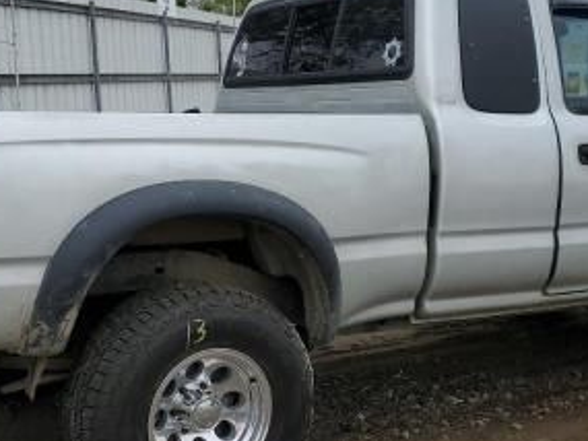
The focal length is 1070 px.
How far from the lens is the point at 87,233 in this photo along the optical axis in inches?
127

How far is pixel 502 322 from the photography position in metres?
6.53

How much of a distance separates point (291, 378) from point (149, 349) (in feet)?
1.81

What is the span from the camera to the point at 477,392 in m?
5.25

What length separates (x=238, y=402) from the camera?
3641 mm

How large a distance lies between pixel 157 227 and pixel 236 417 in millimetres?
701

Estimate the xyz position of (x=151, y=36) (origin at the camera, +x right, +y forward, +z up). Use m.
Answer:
(-2.11, 16.05, 2.71)

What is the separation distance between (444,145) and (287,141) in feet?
2.26

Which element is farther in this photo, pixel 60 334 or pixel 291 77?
pixel 291 77

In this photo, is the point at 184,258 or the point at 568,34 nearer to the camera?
the point at 184,258

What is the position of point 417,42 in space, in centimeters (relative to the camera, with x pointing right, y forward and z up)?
(48, 424, 69)

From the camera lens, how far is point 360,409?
195 inches

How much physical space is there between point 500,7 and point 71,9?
33.5ft

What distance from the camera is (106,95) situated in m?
14.8

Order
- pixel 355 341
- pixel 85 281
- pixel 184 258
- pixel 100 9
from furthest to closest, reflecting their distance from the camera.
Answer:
pixel 100 9, pixel 355 341, pixel 184 258, pixel 85 281

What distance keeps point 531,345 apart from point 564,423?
1.40 metres

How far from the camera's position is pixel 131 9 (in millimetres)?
15436

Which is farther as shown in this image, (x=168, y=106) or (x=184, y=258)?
(x=168, y=106)

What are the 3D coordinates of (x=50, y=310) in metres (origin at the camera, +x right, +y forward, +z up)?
(-0.73, 3.19, -0.27)

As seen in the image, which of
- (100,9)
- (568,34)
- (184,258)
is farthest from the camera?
(100,9)

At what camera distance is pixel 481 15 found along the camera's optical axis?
4385mm

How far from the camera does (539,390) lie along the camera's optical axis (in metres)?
5.33

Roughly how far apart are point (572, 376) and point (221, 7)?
43.4 metres
